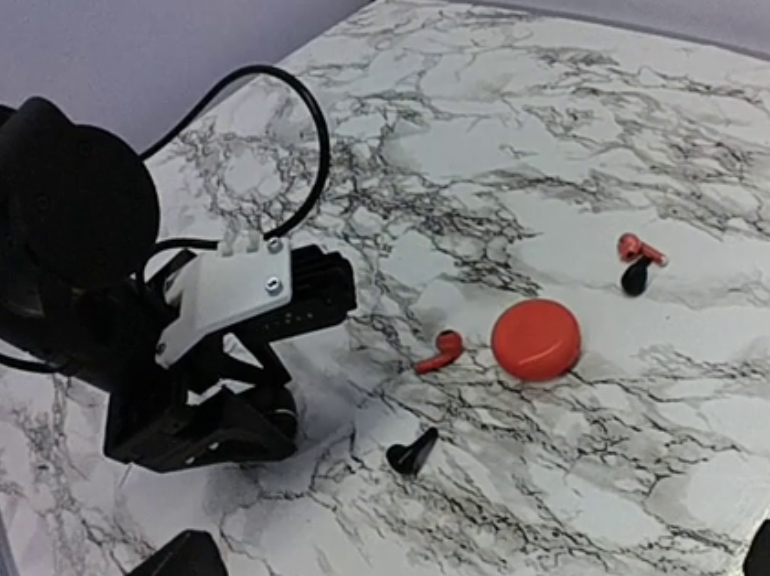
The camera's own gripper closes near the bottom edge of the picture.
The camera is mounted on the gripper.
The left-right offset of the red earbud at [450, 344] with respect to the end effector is 1.7 cm left.
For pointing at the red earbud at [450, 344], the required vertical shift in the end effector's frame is down.
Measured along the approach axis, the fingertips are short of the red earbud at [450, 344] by 23.8 cm.
